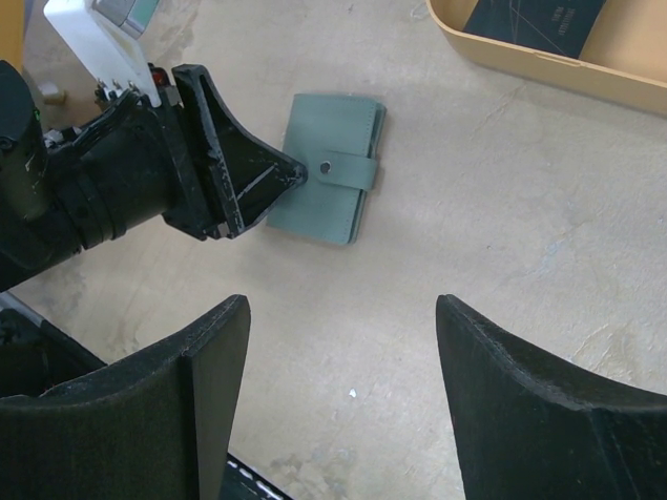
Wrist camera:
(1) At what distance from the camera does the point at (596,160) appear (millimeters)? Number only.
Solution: 260
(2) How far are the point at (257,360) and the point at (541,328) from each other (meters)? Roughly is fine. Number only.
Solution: 0.21
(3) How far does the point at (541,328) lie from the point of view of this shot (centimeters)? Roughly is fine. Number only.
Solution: 27
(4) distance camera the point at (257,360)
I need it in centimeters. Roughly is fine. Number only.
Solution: 37
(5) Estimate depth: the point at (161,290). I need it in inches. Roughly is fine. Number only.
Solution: 17
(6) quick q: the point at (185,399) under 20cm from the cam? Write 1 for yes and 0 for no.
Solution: 1
